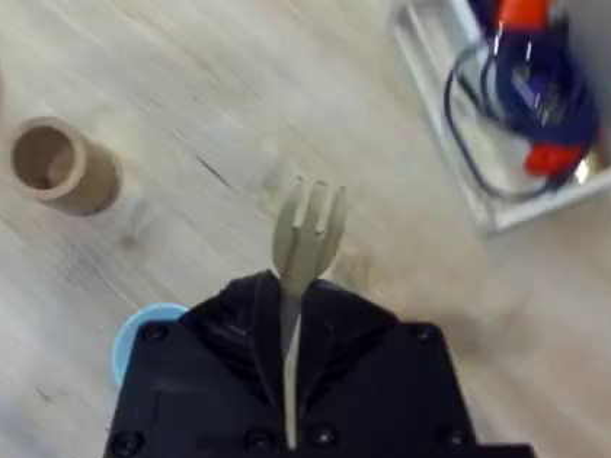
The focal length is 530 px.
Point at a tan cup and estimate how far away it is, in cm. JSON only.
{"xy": [63, 166], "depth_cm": 39.2}
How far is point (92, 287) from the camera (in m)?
0.404
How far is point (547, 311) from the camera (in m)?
0.401
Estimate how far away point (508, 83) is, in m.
0.366
